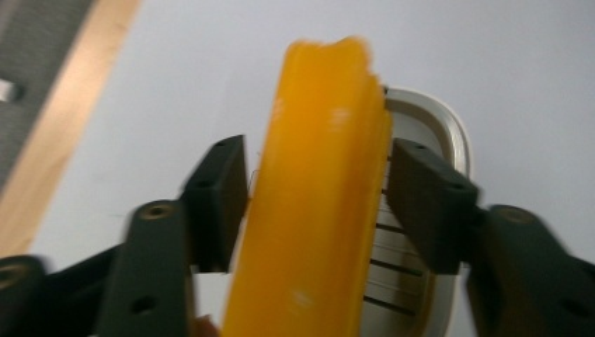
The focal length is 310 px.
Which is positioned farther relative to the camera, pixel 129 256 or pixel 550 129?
pixel 550 129

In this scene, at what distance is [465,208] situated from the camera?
0.072 meters

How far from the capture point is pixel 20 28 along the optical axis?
1227mm

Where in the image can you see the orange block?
(316, 211)

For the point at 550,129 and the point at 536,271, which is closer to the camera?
the point at 536,271

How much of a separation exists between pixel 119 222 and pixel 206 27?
0.510ft

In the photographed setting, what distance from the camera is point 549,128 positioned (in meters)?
0.176

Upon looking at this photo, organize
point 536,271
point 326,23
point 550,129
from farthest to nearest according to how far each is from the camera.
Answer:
point 326,23, point 550,129, point 536,271

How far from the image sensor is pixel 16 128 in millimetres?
1108

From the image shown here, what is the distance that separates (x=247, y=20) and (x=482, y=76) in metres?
0.165

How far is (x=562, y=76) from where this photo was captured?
0.594 ft

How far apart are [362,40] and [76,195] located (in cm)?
22.8

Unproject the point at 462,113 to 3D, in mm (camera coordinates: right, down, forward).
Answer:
(100, -34, 185)

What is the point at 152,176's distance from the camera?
0.210 meters

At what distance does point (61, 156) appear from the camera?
0.834 ft

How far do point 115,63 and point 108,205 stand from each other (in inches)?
4.44

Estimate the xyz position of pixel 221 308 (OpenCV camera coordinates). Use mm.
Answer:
(-46, 84, 182)

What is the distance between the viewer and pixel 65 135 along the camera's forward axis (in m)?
0.257
